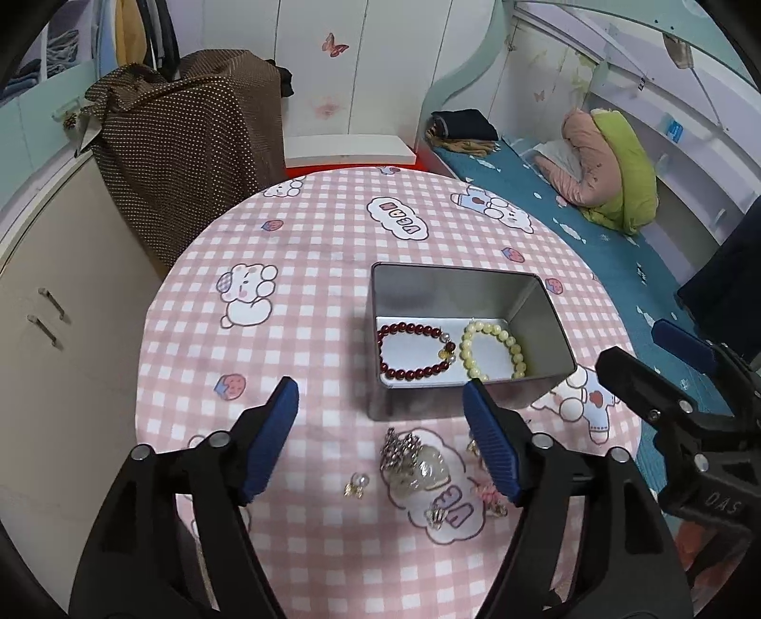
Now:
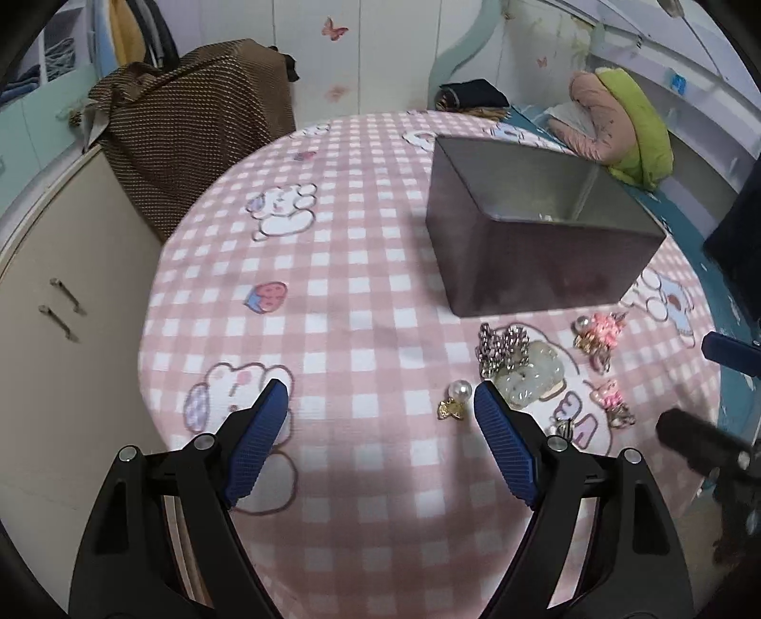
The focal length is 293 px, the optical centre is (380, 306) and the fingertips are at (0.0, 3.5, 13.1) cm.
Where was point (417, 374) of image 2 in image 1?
[334, 463]
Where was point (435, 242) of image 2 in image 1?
[366, 349]
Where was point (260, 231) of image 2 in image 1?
[227, 316]
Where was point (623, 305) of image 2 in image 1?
[533, 408]
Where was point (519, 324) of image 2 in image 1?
[421, 429]
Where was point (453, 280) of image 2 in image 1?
[370, 391]
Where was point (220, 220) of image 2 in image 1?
[195, 295]
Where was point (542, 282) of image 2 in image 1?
[450, 394]
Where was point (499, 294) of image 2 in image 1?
[410, 404]
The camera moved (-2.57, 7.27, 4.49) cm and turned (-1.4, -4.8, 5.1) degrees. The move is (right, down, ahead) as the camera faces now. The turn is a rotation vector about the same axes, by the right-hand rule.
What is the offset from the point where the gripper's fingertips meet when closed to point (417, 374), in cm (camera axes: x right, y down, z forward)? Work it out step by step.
Match in image 1: (334, 463)
Lens distortion: too large to triangulate
Estimated depth ≈ 14.0 cm
Right of the camera = (x − centre x) × depth / focal length = (417 − 380) × 14.0 / 293 = 1.8 cm
Down from the camera = (y − centre y) × depth / focal length = (374 − 306) × 14.0 / 293 = 3.2 cm
Offset = (right, down, depth) − fingertips = (1.8, 3.2, 14.0) − (0.0, 3.5, 13.1) = (1.8, -0.3, 0.9) cm
If I closed now, would that point be between the fingertips? maybe
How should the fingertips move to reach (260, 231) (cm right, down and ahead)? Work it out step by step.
Match in image 1: (227, 316)
Lens distortion: too large to triangulate
Estimated depth ≈ 20.6 cm
Right of the camera ≈ -9.2 cm
Down from the camera ≈ -5.8 cm
Offset = (right, down, depth) − fingertips = (-9.2, -5.8, 20.6) − (0.0, 3.5, 13.1) = (-9.2, -9.3, 7.5) cm
If I closed now, would that point be between the fingertips? no
